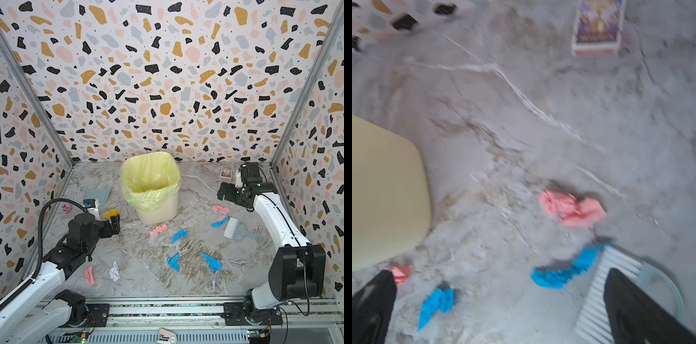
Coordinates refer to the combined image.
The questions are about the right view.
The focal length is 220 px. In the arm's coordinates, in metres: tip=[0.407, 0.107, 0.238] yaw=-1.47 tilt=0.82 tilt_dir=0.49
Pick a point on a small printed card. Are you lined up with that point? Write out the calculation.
Small printed card: pixel (599, 17)
Spot straight below the gripper: (558, 242)
Error right in the picture ≈ 0.081 m
Error up in the picture ≈ 0.273 m
Picture right, in the arm's axes = (cos(yaw), sin(yaw)) = (cos(-1.47), sin(-1.47)) = (0.101, -0.995)
Picture up, in the arm's axes = (-sin(yaw), cos(yaw)) = (0.995, 0.101)
Move = error right × picture right + error up × picture up = 0.081 × (0.101, -0.995) + 0.273 × (0.995, 0.101) = (0.280, -0.053) m
Goal = tip + move = (0.407, 0.107) + (0.280, -0.053) = (0.687, 0.054) m
Distance to move = √(0.280² + (-0.053)²) = 0.285 m
Lined up (within 0.02 m)? 0.285 ≥ 0.02, so no
